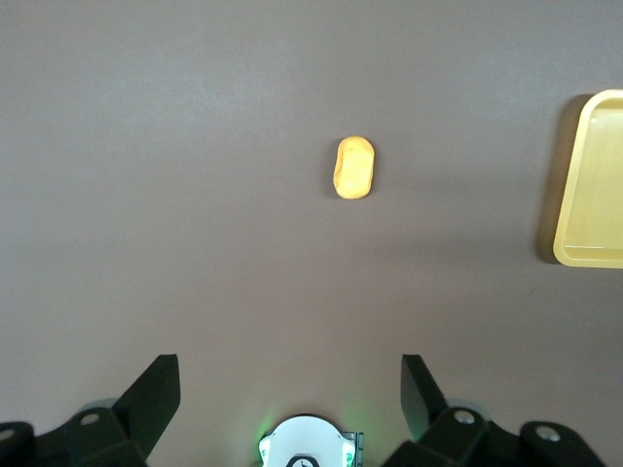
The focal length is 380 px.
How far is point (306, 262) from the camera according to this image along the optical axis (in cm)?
63.6

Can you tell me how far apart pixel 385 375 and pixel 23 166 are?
2.351ft

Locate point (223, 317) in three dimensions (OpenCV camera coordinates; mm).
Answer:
(-163, 143, 673)

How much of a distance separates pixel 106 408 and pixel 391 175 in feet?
1.758

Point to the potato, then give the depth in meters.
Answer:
(354, 168), 0.547 meters

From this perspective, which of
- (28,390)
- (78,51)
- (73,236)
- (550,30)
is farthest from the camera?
(28,390)

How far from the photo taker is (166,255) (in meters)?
0.648

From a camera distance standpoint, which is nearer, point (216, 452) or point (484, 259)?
point (484, 259)

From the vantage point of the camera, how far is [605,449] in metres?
0.698

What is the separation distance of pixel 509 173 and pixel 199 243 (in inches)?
20.18

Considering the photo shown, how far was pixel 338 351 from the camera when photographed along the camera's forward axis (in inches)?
26.69

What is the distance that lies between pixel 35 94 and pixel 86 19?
144 millimetres

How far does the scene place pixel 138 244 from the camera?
0.646 meters

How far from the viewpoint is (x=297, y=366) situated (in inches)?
27.22

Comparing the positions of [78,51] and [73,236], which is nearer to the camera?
[78,51]

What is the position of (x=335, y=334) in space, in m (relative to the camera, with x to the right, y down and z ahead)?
(0.037, 0.171, 0.669)

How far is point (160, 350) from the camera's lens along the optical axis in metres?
0.701

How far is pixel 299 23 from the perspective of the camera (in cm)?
54.0
